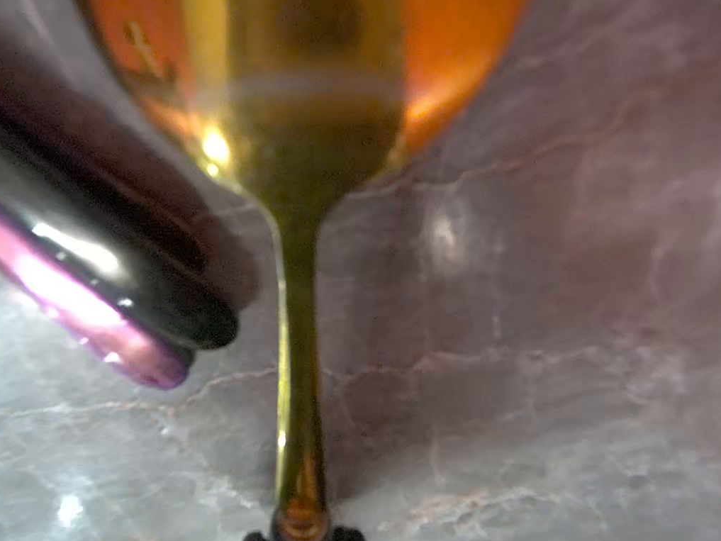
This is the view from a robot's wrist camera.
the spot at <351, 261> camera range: 2.9 in
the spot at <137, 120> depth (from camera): 2.4 in
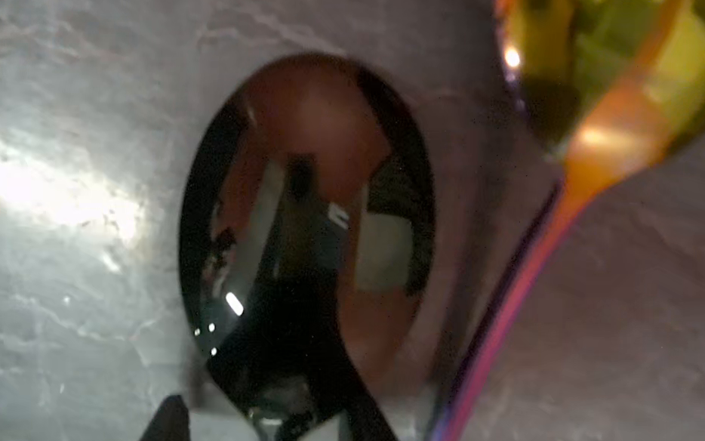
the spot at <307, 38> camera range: 2.9 in
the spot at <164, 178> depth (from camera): 3.2 in
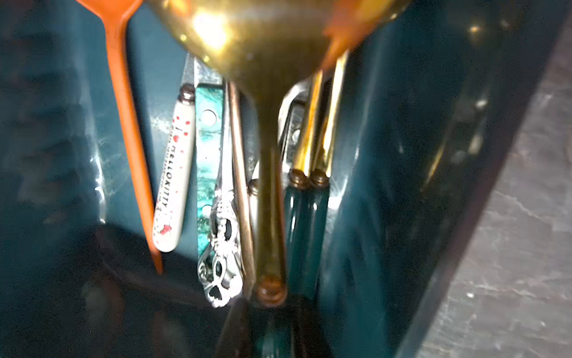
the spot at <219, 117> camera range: 4.8 in
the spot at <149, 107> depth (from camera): 5.4 in
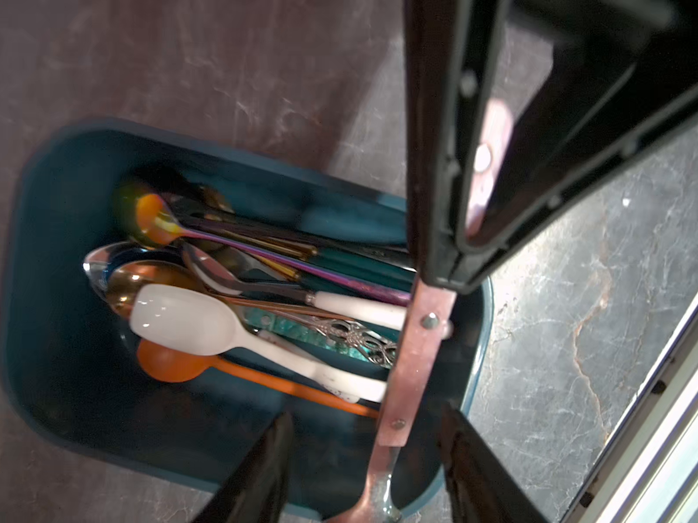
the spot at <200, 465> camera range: 6.6 in
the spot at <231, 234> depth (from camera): 7.2 in
